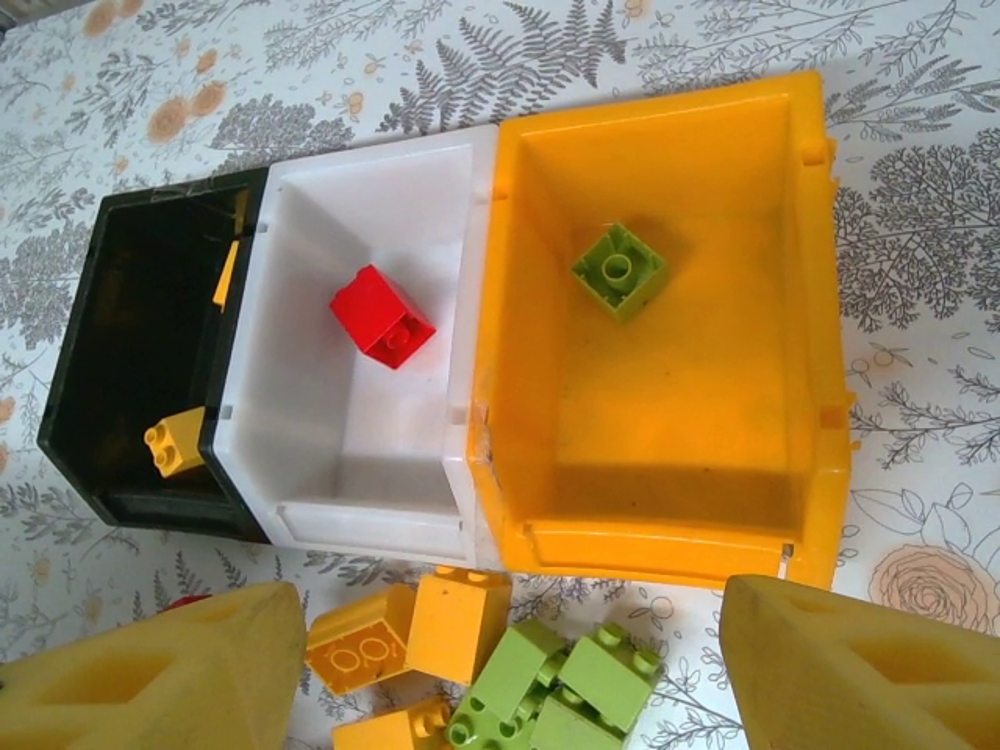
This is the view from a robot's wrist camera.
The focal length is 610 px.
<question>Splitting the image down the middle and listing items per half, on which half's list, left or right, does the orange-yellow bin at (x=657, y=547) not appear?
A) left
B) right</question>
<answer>A)</answer>
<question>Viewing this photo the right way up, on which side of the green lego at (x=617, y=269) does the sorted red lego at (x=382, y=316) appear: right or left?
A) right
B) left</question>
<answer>B)</answer>
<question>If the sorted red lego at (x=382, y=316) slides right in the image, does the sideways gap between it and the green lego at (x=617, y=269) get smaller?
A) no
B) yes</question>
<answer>B)</answer>
